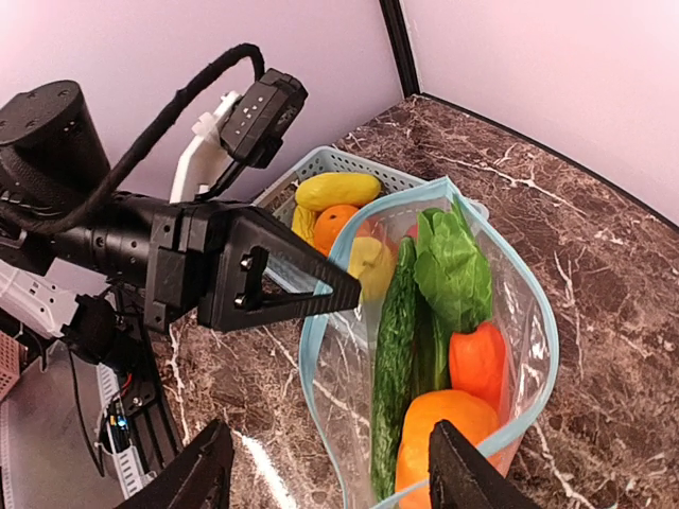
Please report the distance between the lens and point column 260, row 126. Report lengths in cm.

About 17.2 centimeters

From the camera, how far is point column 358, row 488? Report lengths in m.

About 0.318 meters

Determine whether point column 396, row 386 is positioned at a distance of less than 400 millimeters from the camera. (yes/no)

Yes

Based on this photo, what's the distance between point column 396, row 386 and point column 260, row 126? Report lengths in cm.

About 16.9 centimeters

